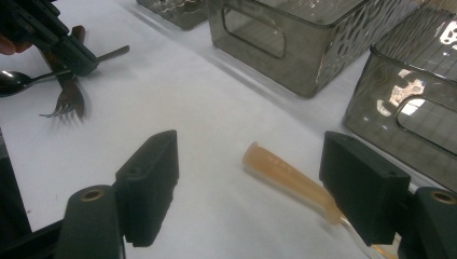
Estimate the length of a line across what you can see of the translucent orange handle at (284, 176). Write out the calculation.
True span ~ 7.8 cm
Edges: (247, 151), (341, 215)
Span in the image = sqrt((341 - 247)**2 + (215 - 151)**2) = 114 px
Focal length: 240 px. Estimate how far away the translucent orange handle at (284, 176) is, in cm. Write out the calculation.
Distance = focal length * true span / span in the image = 240 * 7.8 / 114 = 16.4 cm
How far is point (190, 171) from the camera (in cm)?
19.4
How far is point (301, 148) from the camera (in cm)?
19.9
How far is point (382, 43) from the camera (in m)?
0.159
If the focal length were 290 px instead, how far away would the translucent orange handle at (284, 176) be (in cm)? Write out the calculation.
Distance = focal length * true span / span in the image = 290 * 7.8 / 114 = 19.8 cm
